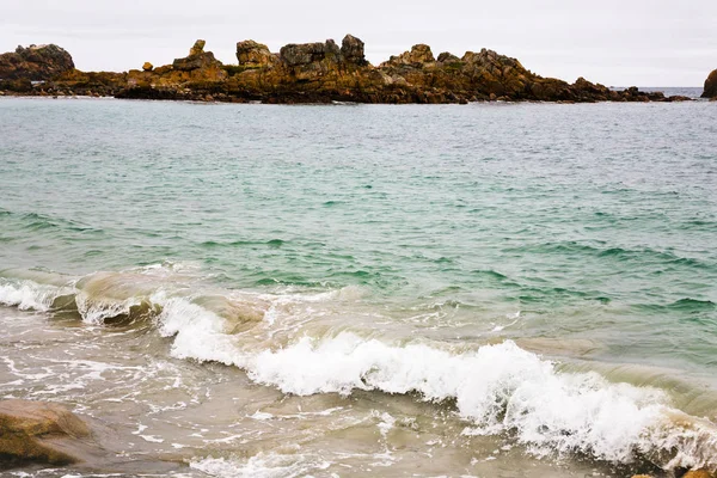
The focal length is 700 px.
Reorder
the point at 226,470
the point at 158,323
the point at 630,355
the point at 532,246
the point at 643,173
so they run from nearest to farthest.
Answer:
1. the point at 226,470
2. the point at 630,355
3. the point at 158,323
4. the point at 532,246
5. the point at 643,173

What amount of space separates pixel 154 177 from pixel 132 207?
8.49 m

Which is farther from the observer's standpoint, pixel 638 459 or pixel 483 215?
pixel 483 215

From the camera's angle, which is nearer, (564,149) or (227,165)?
(227,165)

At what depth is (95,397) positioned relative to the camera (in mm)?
10391

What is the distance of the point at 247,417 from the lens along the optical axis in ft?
32.3

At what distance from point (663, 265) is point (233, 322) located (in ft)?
35.3

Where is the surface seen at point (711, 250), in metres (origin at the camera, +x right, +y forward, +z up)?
(9.37, 18.64, -0.30)

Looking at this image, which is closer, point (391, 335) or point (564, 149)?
point (391, 335)

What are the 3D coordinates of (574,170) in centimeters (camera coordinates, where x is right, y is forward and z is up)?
(1129, 3675, 360)

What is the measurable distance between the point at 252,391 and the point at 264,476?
2.88 metres

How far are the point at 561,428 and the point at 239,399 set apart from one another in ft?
15.2

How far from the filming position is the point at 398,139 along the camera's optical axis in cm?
5734

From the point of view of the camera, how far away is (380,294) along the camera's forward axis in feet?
49.9

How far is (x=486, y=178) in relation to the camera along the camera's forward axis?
3397 cm

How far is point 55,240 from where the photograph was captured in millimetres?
20406

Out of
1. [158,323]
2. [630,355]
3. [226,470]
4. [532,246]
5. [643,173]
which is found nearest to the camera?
[226,470]

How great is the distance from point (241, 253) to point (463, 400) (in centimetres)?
999

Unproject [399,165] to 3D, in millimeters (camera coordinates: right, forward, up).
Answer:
(2360, 40188, 4206)

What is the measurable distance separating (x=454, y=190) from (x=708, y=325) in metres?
17.7

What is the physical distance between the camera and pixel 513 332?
1272cm

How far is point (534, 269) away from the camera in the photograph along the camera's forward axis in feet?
56.5

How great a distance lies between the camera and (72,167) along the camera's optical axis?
1441 inches
